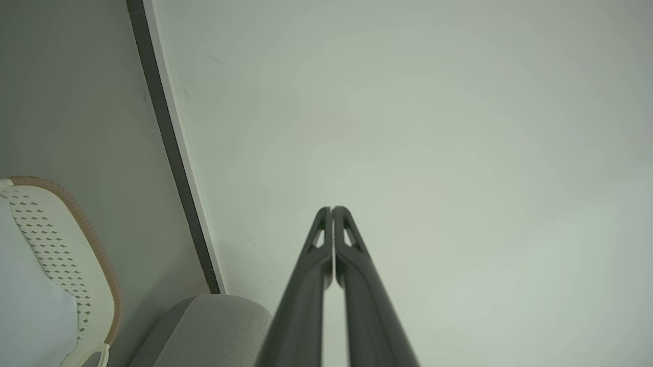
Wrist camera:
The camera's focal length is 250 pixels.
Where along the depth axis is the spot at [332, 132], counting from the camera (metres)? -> Roughly 0.691 metres
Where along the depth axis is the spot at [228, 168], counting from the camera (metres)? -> Roughly 0.754 metres
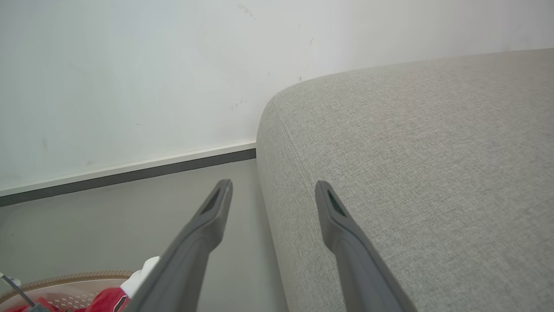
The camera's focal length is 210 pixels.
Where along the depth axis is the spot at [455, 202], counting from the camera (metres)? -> Roughly 0.148 metres
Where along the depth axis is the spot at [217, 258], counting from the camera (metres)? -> Roughly 0.504 metres
